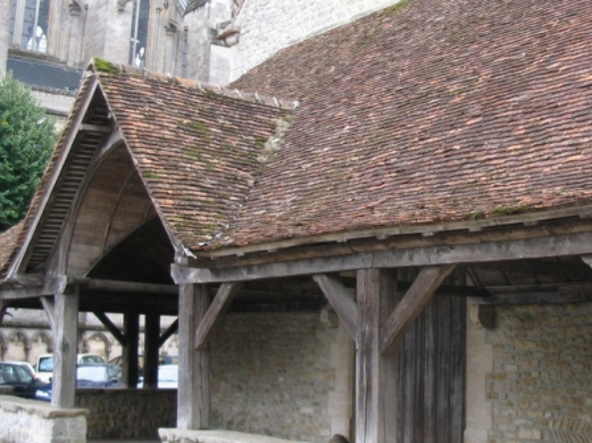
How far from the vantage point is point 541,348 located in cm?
882

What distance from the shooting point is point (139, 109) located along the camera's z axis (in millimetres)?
9718

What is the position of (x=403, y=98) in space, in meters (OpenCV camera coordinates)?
(1.01, -1.16, 9.34)

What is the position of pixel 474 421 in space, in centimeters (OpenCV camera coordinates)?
(166, 185, 922)

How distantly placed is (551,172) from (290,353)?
588cm

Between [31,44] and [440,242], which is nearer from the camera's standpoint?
[440,242]

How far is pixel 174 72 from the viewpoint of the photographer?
136 ft

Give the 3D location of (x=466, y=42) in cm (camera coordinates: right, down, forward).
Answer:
(170, -178, 976)

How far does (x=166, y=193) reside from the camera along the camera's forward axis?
8.84m

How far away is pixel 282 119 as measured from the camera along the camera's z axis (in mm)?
11132

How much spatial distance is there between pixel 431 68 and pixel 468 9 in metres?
1.55

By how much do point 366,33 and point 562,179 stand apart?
6986 millimetres

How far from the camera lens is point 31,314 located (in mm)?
31925

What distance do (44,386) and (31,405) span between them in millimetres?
8785

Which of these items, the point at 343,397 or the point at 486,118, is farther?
the point at 343,397

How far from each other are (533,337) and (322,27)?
7.19m

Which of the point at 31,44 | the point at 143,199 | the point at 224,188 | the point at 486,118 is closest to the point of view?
the point at 486,118

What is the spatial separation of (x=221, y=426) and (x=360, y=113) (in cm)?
479

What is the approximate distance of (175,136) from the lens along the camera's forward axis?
31.7 feet

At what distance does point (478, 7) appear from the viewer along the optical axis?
10.7m

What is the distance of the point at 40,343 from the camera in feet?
102

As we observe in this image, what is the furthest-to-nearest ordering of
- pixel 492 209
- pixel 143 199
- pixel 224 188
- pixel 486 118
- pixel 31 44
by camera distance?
pixel 31 44, pixel 143 199, pixel 224 188, pixel 486 118, pixel 492 209

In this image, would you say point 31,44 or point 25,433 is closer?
point 25,433
